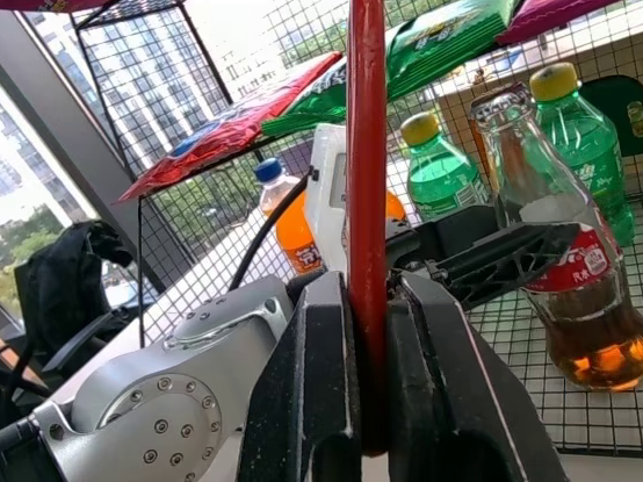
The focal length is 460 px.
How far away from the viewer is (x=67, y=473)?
0.174m

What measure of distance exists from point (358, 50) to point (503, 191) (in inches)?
7.49

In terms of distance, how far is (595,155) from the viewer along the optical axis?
31.3cm

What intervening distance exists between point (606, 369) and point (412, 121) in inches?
8.61

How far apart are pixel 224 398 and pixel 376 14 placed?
0.550 ft

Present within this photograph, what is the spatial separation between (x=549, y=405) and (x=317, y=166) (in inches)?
8.11

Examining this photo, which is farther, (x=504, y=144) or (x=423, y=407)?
(x=504, y=144)

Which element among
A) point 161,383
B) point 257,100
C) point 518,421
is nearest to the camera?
point 518,421

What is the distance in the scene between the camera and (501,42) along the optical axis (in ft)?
0.707

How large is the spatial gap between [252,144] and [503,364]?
0.276 m

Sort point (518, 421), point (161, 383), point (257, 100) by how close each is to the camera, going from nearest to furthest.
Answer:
point (518, 421) < point (161, 383) < point (257, 100)

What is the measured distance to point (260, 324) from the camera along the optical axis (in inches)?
8.12

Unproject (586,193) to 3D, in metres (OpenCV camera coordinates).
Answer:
(0.140, -0.025, 0.242)

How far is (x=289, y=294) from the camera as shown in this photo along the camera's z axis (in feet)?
0.705

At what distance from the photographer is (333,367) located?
64 millimetres

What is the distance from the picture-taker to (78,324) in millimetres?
1194

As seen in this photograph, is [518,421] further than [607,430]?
No

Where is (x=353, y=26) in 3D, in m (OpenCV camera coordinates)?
(0.006, -0.039, 0.083)

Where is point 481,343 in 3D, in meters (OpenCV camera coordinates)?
(0.024, 0.016, 0.070)

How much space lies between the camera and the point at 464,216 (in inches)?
10.05

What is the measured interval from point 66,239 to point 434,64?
4.021ft

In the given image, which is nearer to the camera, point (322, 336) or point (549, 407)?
point (322, 336)

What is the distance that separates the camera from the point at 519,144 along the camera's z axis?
0.770 feet
